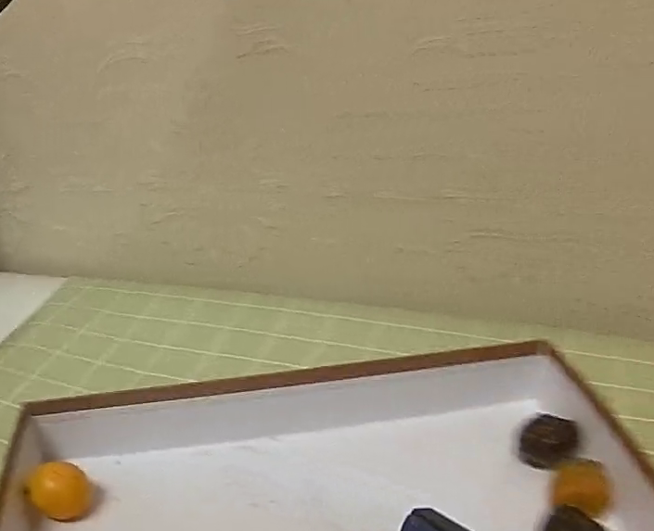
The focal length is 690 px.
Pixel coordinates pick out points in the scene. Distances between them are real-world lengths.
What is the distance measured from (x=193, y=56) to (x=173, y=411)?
1.001 feet

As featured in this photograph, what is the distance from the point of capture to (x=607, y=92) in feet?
1.572

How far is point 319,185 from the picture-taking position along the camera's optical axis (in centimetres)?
56.8

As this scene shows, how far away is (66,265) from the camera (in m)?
0.665

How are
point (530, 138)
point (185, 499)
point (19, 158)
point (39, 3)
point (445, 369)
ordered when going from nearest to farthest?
point (185, 499), point (445, 369), point (530, 138), point (39, 3), point (19, 158)

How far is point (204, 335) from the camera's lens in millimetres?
526

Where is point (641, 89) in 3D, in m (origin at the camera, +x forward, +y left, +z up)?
(0.470, -0.240, 0.135)

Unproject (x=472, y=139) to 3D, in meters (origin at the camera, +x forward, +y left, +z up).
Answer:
(0.521, -0.114, 0.098)

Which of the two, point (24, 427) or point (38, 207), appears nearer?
point (24, 427)

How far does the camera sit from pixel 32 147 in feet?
2.038

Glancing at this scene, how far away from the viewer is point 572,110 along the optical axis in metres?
0.492

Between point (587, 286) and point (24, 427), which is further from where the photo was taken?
point (587, 286)

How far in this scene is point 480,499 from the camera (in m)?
0.361

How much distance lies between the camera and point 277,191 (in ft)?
1.897

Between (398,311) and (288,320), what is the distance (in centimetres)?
8.9

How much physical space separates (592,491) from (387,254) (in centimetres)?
28.8

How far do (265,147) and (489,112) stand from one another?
7.28 inches

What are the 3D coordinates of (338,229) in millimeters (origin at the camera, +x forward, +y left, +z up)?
(578, -10, 30)

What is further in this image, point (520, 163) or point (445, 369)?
point (520, 163)

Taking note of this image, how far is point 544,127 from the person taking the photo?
1.651 ft

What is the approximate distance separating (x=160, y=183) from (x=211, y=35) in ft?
0.475

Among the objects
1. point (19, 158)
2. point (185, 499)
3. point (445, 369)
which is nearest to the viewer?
point (185, 499)

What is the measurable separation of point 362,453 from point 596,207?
274mm
